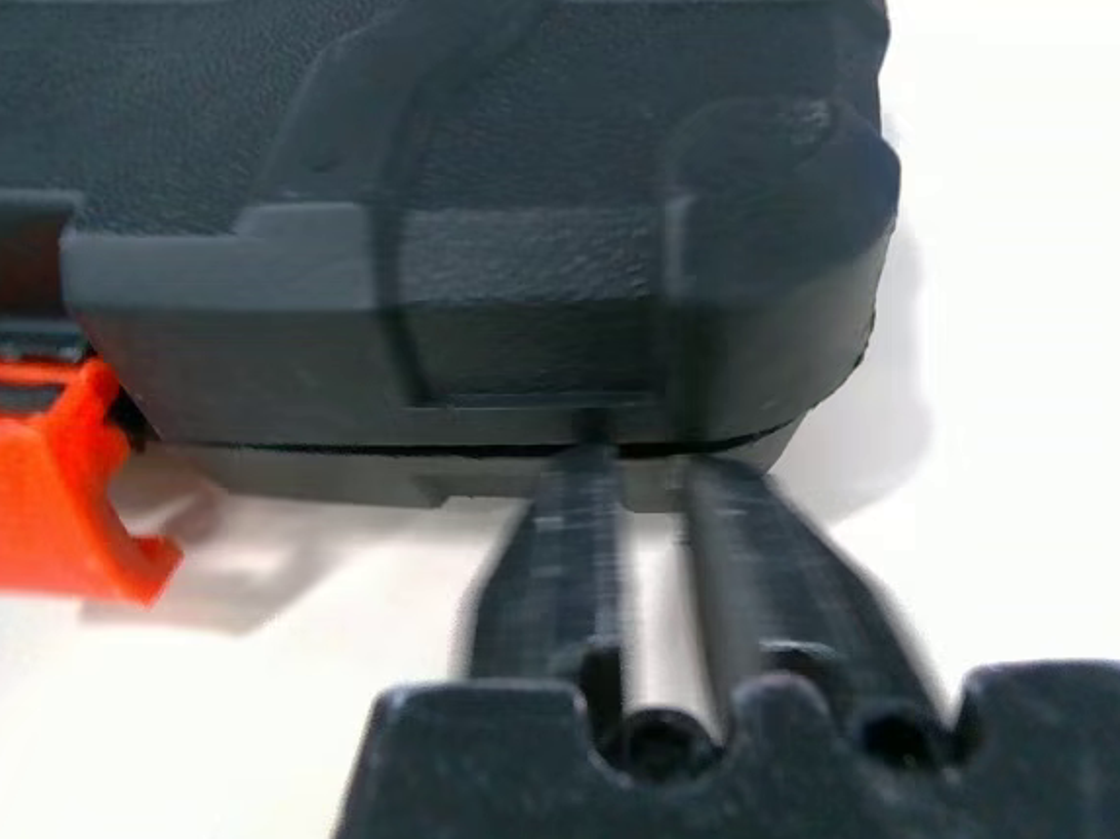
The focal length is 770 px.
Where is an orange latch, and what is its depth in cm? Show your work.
Pixel: (53, 535)
Edges: (79, 594), (80, 365)
Size in pixels = sqrt((80 - 79)^2 + (594 - 365)^2) = 229 px
Physical size ≈ 3.1 cm
Depth = focal length * physical size / size in pixels = 770 * 3.1 / 229 = 10.4 cm
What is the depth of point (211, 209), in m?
0.09
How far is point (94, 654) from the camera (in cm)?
12.2
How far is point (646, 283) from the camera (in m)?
0.08
